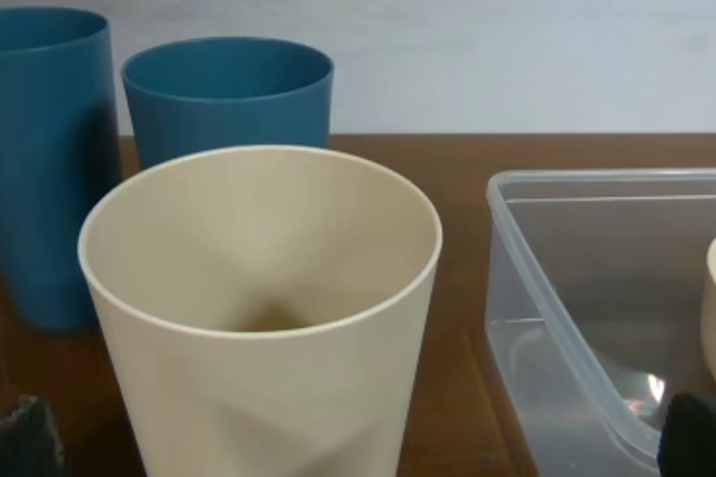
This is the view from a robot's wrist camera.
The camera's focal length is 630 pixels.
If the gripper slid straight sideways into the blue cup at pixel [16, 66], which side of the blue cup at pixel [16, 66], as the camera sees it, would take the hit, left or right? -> Right
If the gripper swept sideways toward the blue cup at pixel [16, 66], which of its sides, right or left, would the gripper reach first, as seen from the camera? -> Right
